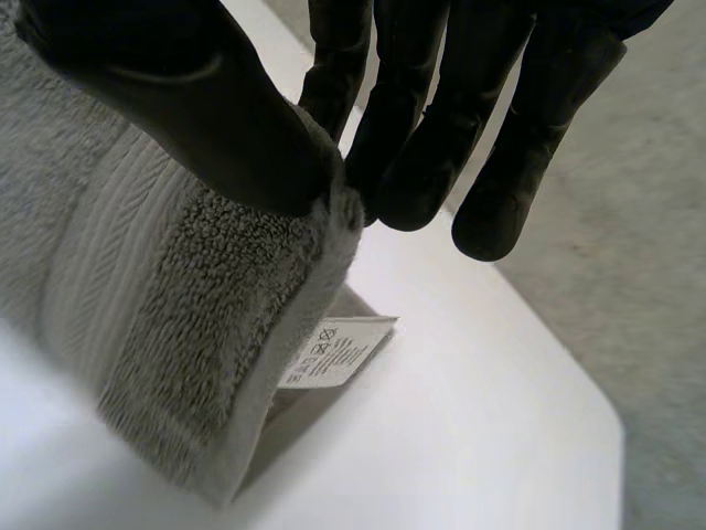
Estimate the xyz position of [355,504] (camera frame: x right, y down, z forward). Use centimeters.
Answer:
(0.4, 14.9, 26.5)

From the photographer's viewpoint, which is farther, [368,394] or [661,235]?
[661,235]

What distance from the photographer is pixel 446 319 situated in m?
0.489

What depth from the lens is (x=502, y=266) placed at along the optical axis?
2.261 feet

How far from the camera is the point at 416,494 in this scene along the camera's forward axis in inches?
11.85

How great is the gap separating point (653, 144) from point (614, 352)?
29.4 centimetres

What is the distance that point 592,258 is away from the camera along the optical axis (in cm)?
61.8

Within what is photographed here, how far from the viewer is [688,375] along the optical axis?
0.586 meters

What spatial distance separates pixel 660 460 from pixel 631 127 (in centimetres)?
47.7

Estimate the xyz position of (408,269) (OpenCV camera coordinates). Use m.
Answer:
(0.070, 0.010, 0.513)

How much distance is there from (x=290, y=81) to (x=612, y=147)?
0.469m

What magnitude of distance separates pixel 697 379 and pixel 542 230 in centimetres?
28.3

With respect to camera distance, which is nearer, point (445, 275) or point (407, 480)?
point (407, 480)

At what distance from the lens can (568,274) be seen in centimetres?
64.0

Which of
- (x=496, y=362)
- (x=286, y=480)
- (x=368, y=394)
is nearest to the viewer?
(x=286, y=480)

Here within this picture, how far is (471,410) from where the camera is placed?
40.8 cm

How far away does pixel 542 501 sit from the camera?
0.390m

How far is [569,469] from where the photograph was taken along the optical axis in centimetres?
45.6

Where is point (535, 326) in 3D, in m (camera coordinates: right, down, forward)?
(0.277, 0.097, 0.644)

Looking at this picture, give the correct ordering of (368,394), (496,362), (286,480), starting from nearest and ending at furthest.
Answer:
(286,480) → (368,394) → (496,362)

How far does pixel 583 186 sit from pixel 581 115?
0.095 meters

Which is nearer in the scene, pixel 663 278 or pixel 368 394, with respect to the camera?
pixel 368 394

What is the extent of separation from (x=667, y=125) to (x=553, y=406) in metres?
0.379
